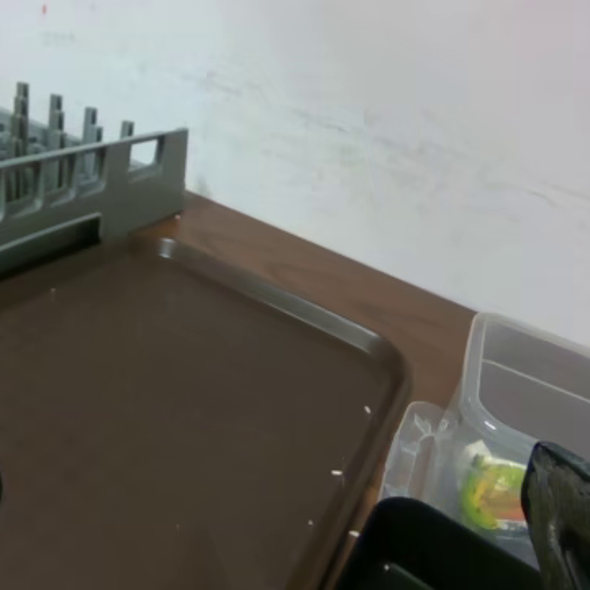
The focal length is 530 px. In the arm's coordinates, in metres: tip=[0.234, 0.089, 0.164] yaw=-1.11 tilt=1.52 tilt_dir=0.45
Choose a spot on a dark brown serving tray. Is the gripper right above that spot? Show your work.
Dark brown serving tray: at (184, 402)
Spot straight below the gripper: below the picture
Offset right in the picture ≈ -0.020 m
Offset up in the picture ≈ 0.216 m
Picture right, in the arm's axes = (cos(yaw), sin(yaw)) = (cos(-1.11), sin(-1.11)) = (0.445, -0.896)
Picture up, in the arm's axes = (-sin(yaw), cos(yaw)) = (0.896, 0.445)
Move = offset right × picture right + offset up × picture up = -0.020 × (0.445, -0.896) + 0.216 × (0.896, 0.445) = (0.185, 0.114) m
Goal = tip + move = (0.234, 0.089) + (0.185, 0.114) = (0.419, 0.203) m
Distance to move = √(0.185² + 0.114²) = 0.217 m
Lined up (within 0.02 m)? 0.217 ≥ 0.02, so no
